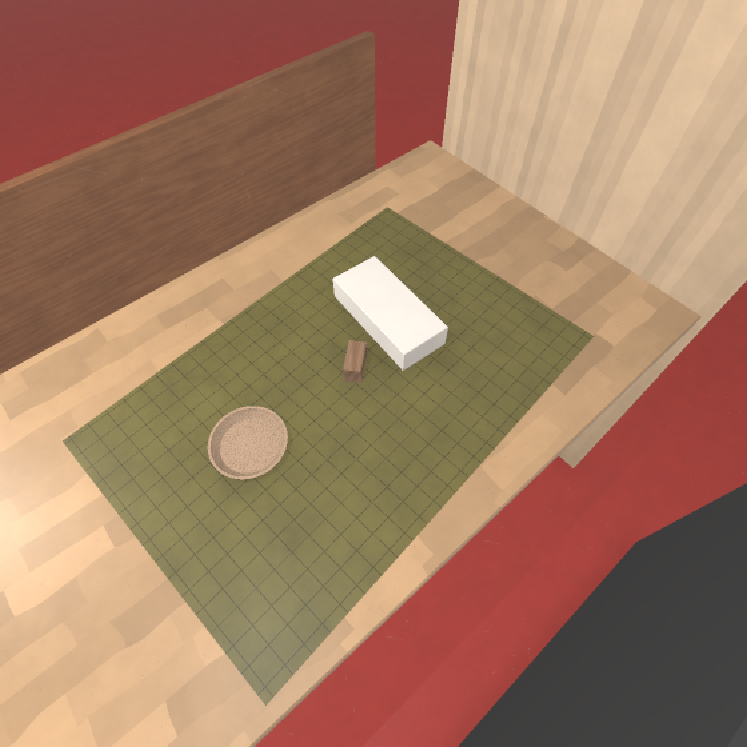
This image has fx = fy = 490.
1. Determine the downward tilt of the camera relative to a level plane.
~58°
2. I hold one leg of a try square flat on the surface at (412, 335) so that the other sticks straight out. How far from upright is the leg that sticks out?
~0°
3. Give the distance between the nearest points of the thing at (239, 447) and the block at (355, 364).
~104 millimetres
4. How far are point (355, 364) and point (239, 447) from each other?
~188 millimetres
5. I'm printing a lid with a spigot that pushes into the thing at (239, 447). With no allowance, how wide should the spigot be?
~95 millimetres
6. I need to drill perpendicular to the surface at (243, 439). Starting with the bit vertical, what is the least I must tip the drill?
~0°
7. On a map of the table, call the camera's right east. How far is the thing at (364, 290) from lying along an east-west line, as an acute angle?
~54°
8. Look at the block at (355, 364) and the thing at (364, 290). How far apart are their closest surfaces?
~23 millimetres
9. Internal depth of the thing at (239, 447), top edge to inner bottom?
~12 millimetres
